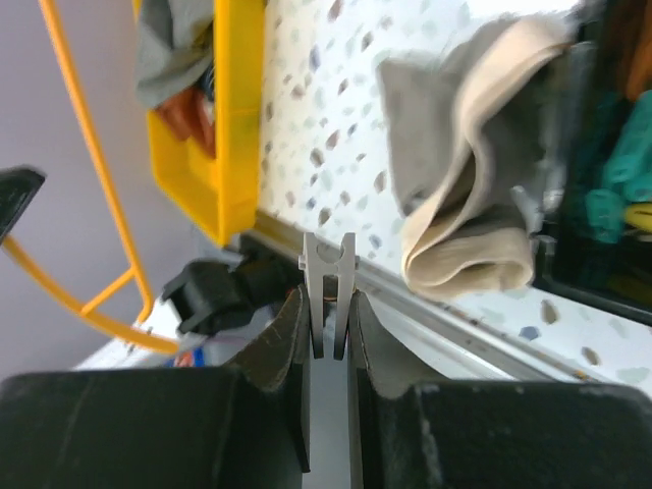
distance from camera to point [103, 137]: 0.61 meters
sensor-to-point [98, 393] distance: 0.03 meters
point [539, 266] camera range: 0.21 meters
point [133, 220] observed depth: 0.69 meters
